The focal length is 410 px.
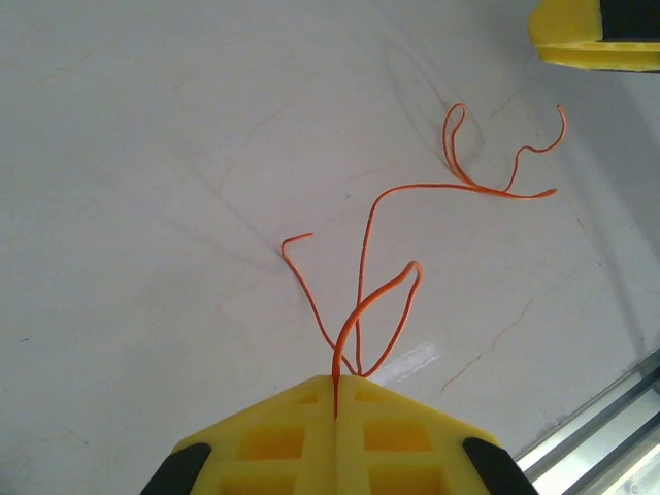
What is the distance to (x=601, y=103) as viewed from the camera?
330 millimetres

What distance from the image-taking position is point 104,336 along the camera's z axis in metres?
0.188

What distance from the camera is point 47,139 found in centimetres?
18.9

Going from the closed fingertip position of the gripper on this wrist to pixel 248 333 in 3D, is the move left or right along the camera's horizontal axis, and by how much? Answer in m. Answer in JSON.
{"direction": "left", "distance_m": 0.045}

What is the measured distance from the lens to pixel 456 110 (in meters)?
0.276

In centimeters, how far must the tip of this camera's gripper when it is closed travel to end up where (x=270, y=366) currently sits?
12.8

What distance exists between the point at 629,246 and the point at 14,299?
1.339 feet

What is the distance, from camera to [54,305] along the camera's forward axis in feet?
0.599

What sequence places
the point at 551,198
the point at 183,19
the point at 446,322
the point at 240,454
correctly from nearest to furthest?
the point at 240,454
the point at 183,19
the point at 446,322
the point at 551,198

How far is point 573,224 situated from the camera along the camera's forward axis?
0.997ft

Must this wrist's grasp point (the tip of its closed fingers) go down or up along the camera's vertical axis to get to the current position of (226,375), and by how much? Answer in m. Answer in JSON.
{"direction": "down", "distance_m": 0.031}

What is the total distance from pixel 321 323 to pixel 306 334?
0.40 inches

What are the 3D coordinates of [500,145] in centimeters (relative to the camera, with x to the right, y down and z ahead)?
(12.1, -7.2, 28.6)

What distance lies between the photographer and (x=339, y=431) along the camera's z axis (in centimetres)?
6.7

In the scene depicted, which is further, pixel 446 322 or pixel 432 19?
pixel 432 19

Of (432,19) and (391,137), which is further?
(432,19)

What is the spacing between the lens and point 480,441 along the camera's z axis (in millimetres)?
64

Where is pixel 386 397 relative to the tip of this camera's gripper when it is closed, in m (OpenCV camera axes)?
(0.009, -0.005, -0.014)

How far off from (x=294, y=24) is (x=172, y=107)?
0.090m

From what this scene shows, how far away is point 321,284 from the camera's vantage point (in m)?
0.229

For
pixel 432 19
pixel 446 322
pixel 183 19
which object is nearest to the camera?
pixel 183 19

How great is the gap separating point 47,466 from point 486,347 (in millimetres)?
244

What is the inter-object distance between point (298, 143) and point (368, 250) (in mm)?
74

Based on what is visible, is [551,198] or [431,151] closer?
[431,151]

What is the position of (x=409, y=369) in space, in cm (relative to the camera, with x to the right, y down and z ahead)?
(4.7, 7.3, 24.2)

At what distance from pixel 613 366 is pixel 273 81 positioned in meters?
0.316

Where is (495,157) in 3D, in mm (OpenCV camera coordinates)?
(116, -63, 283)
